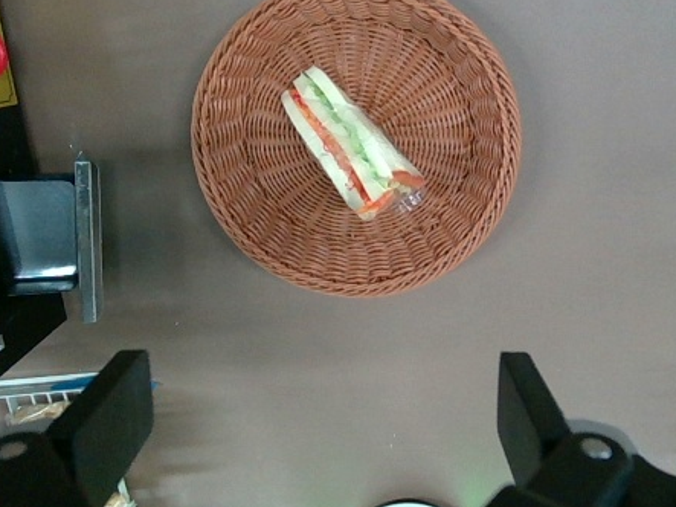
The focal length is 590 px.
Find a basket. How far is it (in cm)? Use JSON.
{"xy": [463, 209], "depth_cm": 56.0}
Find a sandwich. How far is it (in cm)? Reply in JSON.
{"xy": [347, 142], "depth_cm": 48.3}
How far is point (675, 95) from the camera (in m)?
0.55
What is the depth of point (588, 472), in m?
0.10
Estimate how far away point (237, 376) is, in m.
0.66
